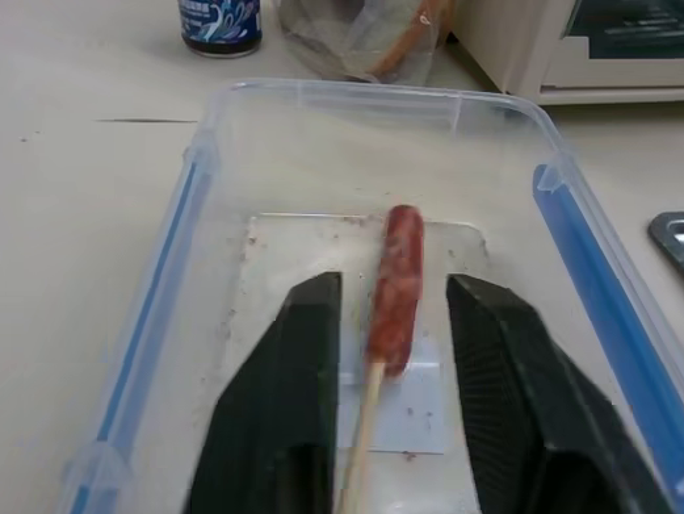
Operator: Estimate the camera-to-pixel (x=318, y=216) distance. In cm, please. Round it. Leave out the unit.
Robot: 25
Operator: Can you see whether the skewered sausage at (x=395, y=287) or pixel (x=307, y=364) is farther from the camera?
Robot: skewered sausage at (x=395, y=287)
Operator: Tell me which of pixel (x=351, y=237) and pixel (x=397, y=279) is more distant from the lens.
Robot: pixel (x=351, y=237)
